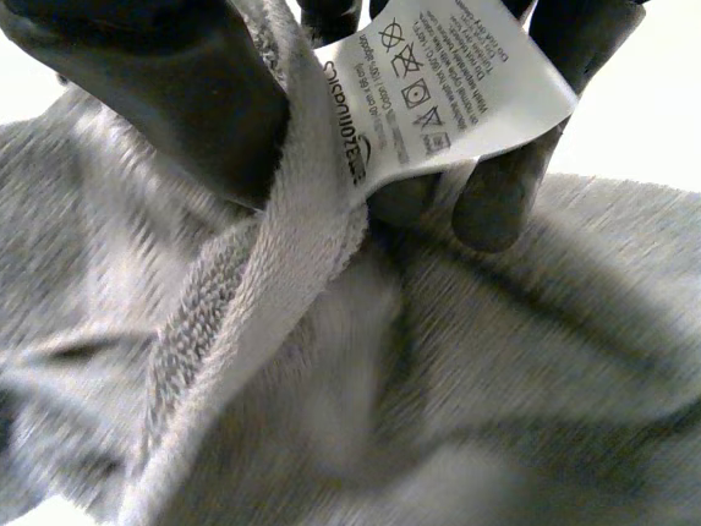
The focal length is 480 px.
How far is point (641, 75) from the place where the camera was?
2.055 feet

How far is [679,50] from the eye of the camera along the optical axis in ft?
1.94

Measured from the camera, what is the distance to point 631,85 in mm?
639

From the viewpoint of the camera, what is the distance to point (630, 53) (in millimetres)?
623

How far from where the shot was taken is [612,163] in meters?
0.47

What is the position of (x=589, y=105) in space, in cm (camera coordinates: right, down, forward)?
(30.7, -20.3, 61.9)

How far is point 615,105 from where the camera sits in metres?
0.60

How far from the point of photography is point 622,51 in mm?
630

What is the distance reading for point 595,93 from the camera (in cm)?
65.5

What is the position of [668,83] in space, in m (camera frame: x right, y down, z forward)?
(0.405, -0.228, 0.612)

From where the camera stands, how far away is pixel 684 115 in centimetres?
53.3
